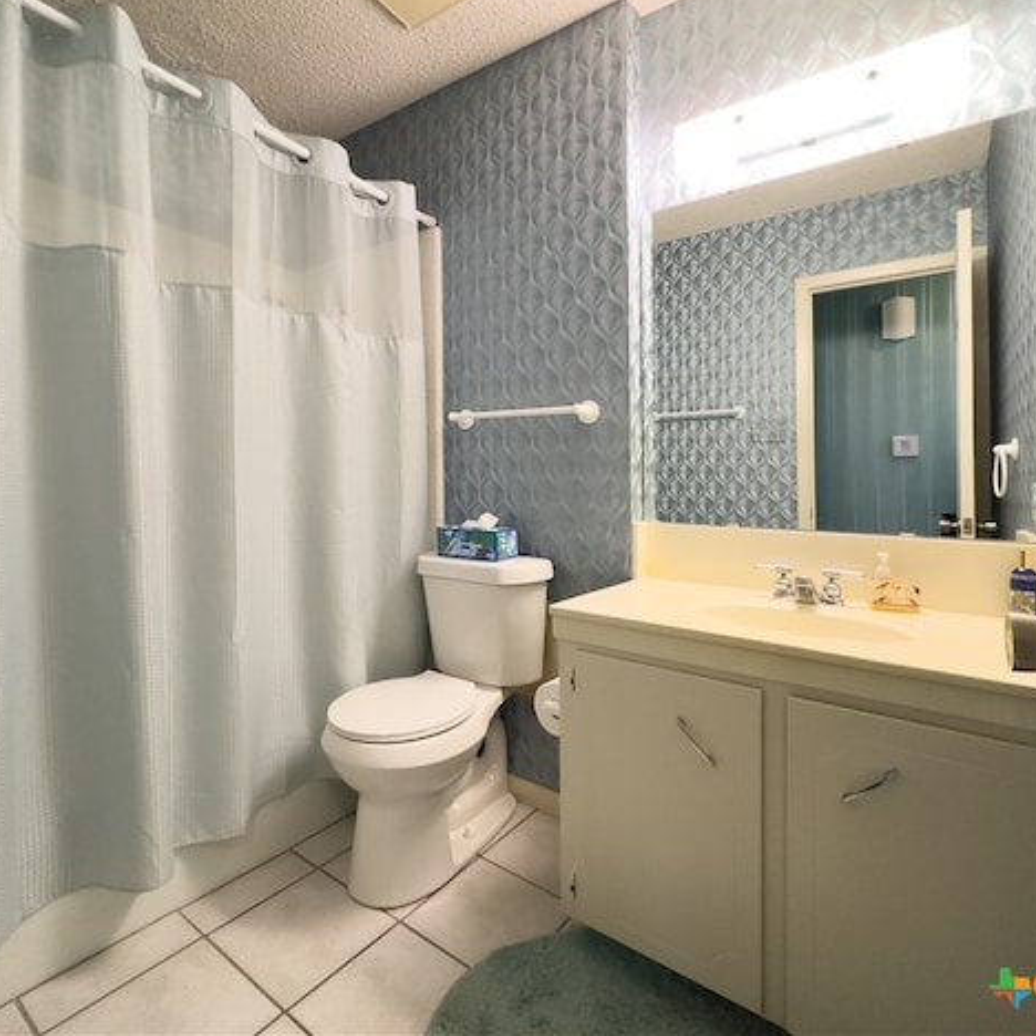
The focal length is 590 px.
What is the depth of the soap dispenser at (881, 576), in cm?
128.9
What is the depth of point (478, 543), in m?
1.754
